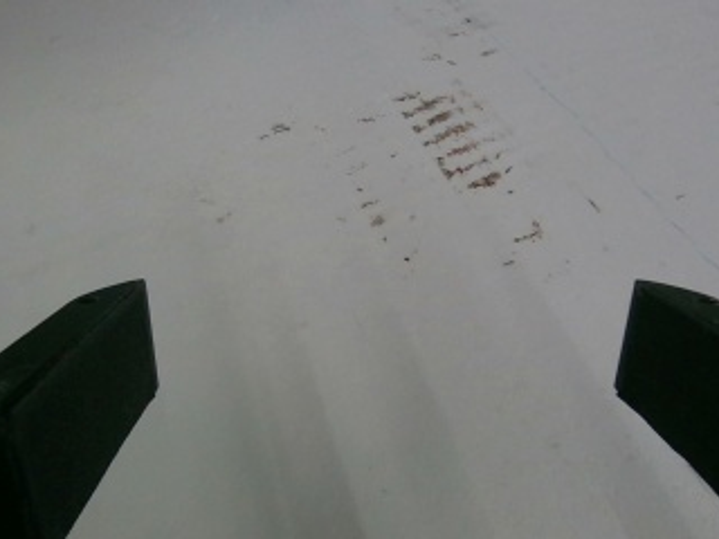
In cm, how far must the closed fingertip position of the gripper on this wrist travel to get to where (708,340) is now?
6.1

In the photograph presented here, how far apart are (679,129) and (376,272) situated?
170 mm

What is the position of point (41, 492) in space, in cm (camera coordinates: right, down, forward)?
(-4.0, 2.8, 5.9)

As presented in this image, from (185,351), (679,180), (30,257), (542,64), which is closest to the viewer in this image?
(185,351)

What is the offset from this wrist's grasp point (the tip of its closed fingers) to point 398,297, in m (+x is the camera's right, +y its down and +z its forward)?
(0.011, 0.003, 0.082)

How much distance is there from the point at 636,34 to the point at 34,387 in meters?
0.332

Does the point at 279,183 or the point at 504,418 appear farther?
the point at 279,183

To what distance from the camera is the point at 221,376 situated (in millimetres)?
178

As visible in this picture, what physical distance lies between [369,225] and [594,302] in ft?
0.311

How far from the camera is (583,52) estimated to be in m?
0.273

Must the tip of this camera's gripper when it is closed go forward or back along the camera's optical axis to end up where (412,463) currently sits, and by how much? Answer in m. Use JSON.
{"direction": "forward", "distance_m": 0.050}

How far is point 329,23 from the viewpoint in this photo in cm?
28.9

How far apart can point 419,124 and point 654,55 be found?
142 mm

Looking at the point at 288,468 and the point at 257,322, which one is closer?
the point at 288,468

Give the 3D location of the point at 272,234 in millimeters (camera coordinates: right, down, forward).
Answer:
(-38, -15, 210)

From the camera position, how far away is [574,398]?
174 millimetres

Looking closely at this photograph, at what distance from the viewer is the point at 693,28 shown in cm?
28.4

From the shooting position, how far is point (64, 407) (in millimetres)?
64

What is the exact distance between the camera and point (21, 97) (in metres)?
0.257

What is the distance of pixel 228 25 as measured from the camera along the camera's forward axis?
289mm

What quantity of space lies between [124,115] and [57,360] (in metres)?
0.222

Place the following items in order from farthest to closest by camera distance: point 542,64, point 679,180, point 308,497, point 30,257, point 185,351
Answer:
1. point 542,64
2. point 679,180
3. point 30,257
4. point 185,351
5. point 308,497

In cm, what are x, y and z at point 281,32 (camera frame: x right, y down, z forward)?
(-4.6, -14.0, 28.5)

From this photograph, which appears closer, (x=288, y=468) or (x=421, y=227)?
(x=288, y=468)

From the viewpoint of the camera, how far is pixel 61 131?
24.3 centimetres

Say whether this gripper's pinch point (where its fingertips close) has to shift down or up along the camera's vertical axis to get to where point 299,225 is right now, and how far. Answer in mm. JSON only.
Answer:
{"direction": "up", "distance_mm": 28}

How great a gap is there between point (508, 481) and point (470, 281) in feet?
0.246
